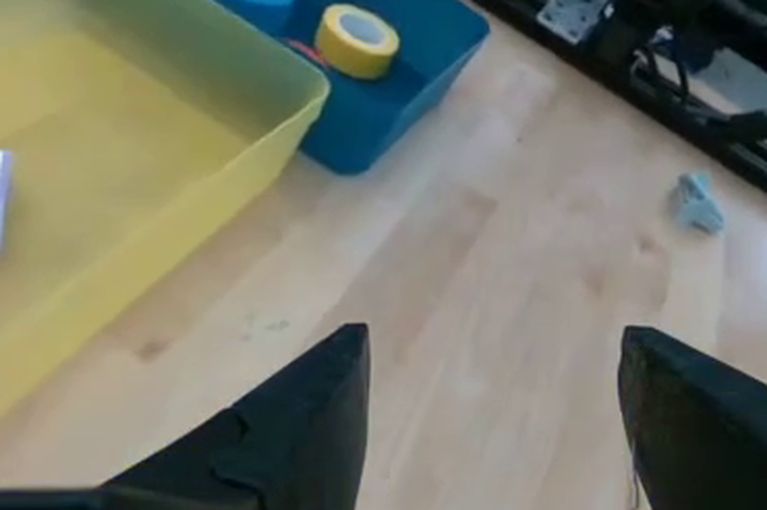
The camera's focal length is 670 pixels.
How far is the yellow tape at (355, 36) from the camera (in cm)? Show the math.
Physical size ~ 5.6 cm
Opposite edges: (322, 25), (391, 60)
Apparent size = sqrt((391 - 322)**2 + (60 - 25)**2) = 77 px
Distance from the camera = focal length * physical size / apparent size = 670 * 5.6 / 77 = 48.7 cm
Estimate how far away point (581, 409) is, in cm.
38.4
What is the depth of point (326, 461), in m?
0.078
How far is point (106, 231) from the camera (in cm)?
33.0
